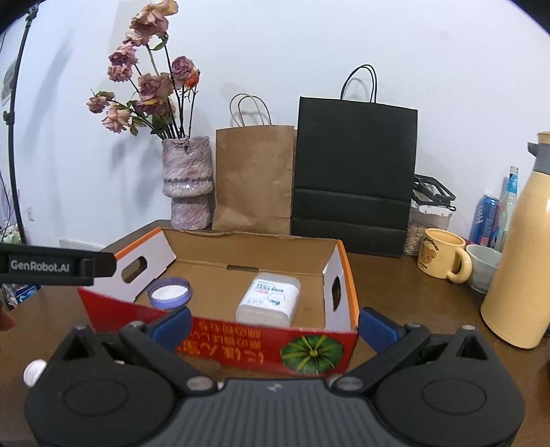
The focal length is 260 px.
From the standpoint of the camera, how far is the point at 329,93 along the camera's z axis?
545 millimetres

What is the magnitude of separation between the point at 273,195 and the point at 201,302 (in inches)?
12.87

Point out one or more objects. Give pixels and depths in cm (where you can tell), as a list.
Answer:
- printed label [269,298]: 31.0 cm
- grey cup [483,263]: 36.6 cm
- small white cap [34,371]
- open cardboard box [340,275]
- cream thermos [519,248]
- yellow bear mug [442,254]: 43.4 cm

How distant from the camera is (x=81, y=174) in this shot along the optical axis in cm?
81.1

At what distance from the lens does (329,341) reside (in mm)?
220

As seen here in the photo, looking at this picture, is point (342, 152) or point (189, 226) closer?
point (342, 152)

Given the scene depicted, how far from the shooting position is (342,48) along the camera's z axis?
1.592 feet

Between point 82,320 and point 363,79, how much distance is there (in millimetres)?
771

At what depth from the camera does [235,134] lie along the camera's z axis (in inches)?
23.38

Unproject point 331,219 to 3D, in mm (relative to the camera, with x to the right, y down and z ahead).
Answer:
(121, -64, 549)

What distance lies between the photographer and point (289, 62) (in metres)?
0.53

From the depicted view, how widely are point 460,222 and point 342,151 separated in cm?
41.4

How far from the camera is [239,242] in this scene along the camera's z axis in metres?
0.45

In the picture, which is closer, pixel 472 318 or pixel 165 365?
pixel 165 365

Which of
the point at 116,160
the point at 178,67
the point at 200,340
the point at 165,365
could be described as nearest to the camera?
the point at 165,365

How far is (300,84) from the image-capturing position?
0.55 metres

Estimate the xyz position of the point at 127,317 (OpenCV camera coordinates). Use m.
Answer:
(-0.171, 0.079, 0.248)

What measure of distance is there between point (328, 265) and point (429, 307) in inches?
7.56
